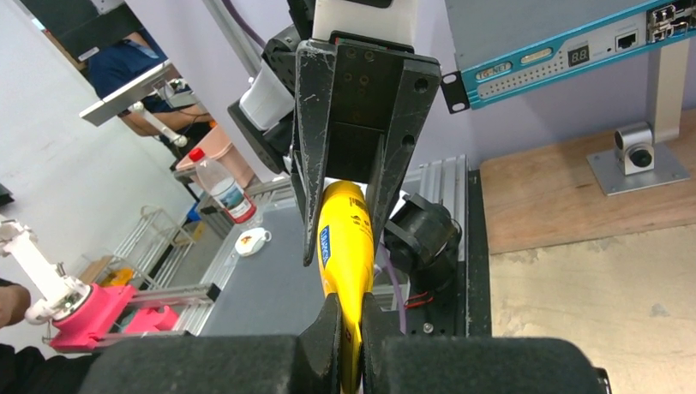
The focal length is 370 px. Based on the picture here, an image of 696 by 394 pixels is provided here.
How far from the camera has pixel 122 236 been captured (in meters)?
2.51

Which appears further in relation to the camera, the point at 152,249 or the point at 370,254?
the point at 152,249

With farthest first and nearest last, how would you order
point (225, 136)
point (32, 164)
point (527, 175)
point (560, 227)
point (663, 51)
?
point (32, 164)
point (225, 136)
point (527, 175)
point (560, 227)
point (663, 51)

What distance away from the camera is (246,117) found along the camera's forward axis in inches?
21.32

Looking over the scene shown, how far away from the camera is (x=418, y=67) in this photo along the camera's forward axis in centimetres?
20.2

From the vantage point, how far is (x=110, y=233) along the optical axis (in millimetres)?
2442

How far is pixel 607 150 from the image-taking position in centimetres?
58.2

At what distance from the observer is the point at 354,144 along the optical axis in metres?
0.24

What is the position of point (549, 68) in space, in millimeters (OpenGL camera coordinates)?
(179, 114, -324)

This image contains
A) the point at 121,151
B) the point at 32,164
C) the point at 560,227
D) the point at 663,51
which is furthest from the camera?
the point at 121,151

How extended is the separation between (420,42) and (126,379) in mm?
673

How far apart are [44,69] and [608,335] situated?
2950mm

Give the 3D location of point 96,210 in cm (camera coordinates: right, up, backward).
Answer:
(-160.2, -8.5, -239.4)

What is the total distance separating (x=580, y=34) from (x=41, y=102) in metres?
2.79

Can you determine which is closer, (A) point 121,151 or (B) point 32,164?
(B) point 32,164

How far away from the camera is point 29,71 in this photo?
2.19m

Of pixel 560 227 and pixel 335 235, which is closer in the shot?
pixel 335 235

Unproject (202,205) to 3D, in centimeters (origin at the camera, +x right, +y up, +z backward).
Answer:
(-49.1, -2.8, -127.0)

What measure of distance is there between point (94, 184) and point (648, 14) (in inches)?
110.96

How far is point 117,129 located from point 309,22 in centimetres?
281.7

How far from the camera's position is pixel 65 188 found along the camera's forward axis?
225.6cm

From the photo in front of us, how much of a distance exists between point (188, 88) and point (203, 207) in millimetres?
381

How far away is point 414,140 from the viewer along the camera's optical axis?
216mm
